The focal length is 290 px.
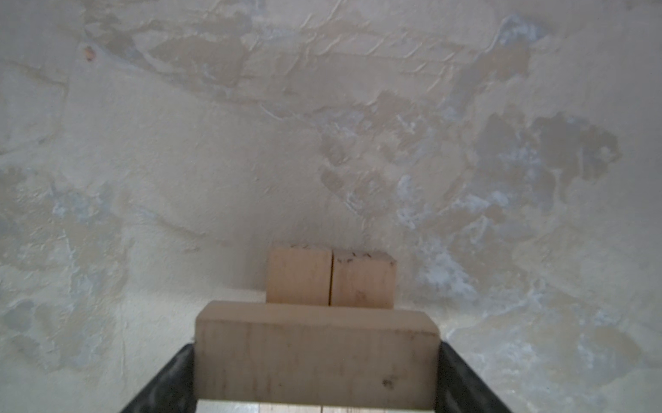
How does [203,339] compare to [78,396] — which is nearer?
[203,339]

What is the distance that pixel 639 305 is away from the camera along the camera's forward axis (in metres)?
0.13

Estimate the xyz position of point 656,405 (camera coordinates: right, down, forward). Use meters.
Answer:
(0.141, 0.081, 0.137)

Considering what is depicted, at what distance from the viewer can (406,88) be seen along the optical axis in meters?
0.13

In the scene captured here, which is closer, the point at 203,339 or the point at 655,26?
the point at 203,339

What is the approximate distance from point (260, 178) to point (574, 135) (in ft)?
0.45

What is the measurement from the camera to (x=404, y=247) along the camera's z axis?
0.13 metres

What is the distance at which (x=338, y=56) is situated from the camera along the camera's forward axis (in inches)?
4.89

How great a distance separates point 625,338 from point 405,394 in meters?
0.11

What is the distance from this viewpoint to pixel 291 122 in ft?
0.41

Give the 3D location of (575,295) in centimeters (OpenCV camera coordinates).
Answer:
(10.5, 3.6, 13.3)

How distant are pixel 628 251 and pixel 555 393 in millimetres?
66

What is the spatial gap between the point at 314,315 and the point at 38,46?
15.9cm

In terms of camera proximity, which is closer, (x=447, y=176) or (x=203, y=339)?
(x=203, y=339)

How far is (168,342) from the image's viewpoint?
0.412ft

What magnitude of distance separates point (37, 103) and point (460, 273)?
19.8 centimetres

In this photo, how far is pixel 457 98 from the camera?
127mm

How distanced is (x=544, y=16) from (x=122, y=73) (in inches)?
7.21

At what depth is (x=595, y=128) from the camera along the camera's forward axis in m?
0.13

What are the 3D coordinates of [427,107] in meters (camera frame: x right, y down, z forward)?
(0.041, -0.040, 0.127)

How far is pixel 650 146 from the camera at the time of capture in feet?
0.43
